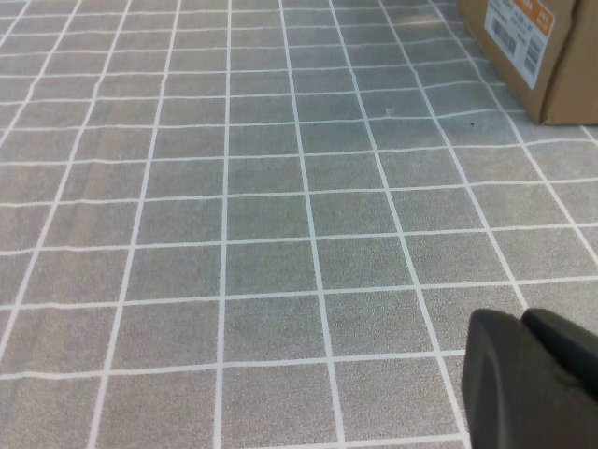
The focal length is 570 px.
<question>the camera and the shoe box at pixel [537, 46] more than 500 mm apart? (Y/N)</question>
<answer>N</answer>
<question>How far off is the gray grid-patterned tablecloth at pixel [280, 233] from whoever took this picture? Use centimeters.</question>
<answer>30.9</answer>
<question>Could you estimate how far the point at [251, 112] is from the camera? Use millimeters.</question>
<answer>400</answer>
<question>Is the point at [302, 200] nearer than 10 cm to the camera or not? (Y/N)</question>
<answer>N</answer>
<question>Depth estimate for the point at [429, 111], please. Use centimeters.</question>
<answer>39.9</answer>
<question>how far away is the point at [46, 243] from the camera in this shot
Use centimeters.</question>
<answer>30.4</answer>
